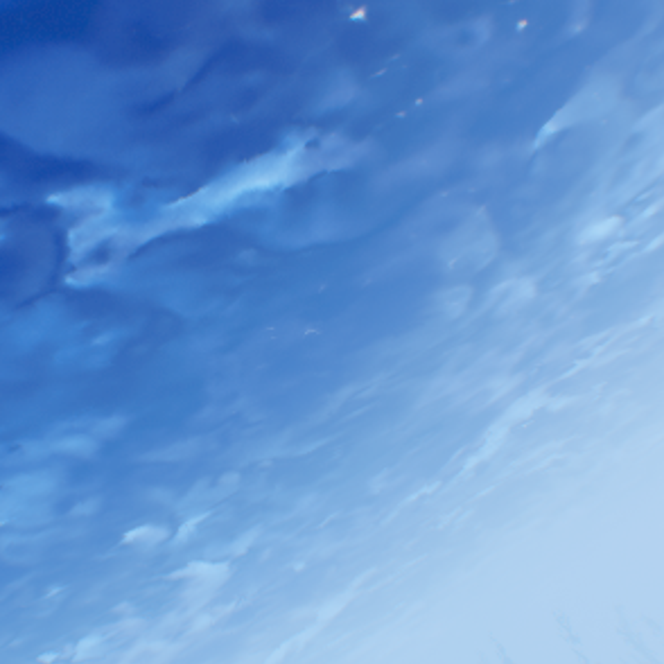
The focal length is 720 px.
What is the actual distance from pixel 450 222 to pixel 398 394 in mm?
6303

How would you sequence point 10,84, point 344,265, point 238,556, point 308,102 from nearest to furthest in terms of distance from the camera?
1. point 10,84
2. point 308,102
3. point 344,265
4. point 238,556

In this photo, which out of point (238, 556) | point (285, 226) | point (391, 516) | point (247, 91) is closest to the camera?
point (247, 91)

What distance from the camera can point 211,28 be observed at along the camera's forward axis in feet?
26.5

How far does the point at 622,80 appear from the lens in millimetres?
13806

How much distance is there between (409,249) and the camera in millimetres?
14076

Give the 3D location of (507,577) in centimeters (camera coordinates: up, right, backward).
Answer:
(-2121, 1464, -6409)

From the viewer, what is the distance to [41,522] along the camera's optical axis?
14.0 metres

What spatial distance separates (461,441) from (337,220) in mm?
15326

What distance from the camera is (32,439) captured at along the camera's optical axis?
11.8 metres

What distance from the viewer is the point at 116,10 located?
7262mm

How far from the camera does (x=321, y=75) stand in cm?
955

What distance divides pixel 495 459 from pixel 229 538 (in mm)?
13518

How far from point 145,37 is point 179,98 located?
0.93 m

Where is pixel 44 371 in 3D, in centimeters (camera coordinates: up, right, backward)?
(-62, -447, -1067)

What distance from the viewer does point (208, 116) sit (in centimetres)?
895

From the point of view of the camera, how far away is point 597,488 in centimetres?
5145

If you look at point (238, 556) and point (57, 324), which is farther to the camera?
point (238, 556)

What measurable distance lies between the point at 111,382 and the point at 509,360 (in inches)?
526

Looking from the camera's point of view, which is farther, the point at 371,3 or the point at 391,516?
the point at 391,516

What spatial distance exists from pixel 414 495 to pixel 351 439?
8931mm

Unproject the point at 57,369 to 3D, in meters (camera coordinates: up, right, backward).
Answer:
(-0.59, -4.31, -10.81)

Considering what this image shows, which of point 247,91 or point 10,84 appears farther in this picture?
point 247,91
